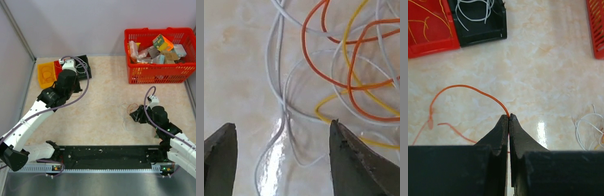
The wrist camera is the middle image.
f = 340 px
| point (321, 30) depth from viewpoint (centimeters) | 24 |
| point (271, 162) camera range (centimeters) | 25 |
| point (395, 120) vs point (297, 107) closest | point (395, 120) |
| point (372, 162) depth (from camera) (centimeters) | 10 |
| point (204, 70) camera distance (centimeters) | 28 |
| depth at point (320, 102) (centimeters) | 23 |
